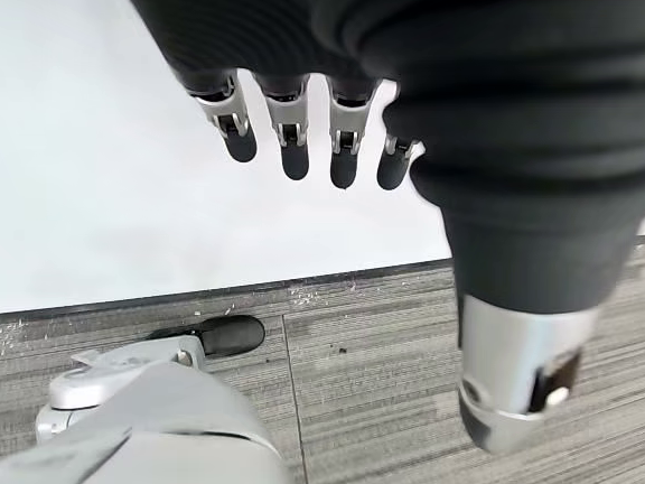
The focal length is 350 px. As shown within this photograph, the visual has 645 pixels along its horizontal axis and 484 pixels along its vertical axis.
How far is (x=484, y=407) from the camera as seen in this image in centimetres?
8.2

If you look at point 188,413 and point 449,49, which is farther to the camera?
point 188,413

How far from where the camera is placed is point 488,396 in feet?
0.26

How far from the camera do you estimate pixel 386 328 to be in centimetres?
65.4

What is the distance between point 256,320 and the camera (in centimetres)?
59.2

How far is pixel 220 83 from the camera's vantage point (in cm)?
11.7

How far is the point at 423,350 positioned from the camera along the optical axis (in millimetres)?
661

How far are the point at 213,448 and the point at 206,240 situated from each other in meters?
0.34

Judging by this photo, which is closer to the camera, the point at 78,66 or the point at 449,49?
the point at 449,49

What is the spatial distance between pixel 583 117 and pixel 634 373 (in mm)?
1061

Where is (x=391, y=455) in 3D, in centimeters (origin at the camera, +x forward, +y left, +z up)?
(58.7, -12.1, -37.4)

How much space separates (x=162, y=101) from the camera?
304 mm

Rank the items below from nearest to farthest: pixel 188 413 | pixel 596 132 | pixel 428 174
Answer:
1. pixel 596 132
2. pixel 428 174
3. pixel 188 413

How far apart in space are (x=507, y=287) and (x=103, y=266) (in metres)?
0.53

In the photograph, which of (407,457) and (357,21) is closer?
(357,21)

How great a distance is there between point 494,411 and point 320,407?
55.7cm

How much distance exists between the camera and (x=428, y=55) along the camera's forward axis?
5.4 centimetres

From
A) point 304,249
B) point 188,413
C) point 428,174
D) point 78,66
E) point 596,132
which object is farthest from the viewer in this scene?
point 304,249

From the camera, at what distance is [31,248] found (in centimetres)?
41.6

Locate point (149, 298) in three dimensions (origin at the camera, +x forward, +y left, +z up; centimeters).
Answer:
(56.7, 28.3, -9.3)

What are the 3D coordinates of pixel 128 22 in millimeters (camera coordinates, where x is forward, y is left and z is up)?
(256, 135, 151)

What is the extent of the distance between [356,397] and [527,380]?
58.4cm

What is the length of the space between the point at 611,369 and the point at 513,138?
1.00 metres
